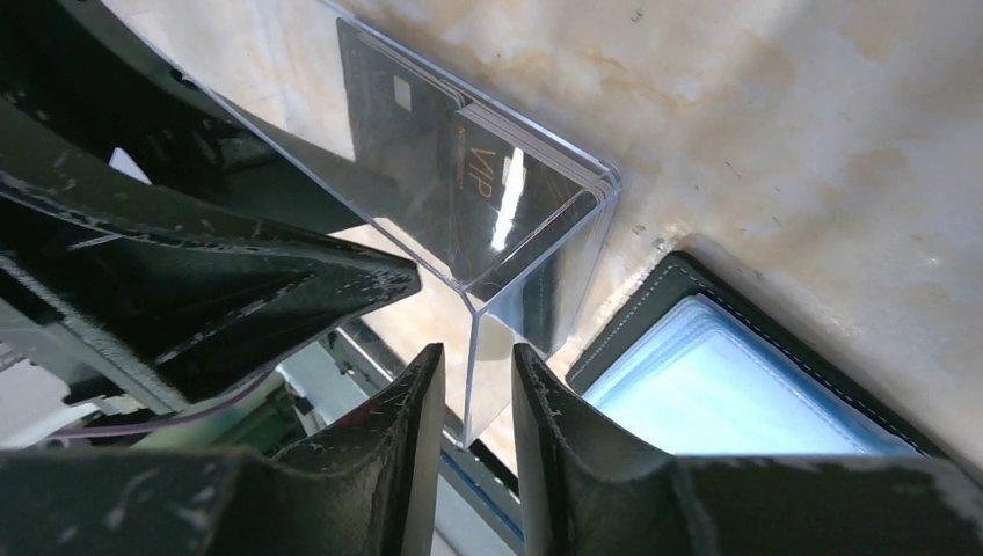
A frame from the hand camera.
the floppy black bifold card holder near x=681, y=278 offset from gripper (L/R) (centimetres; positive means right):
6
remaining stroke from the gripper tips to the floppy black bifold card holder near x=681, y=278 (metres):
0.01
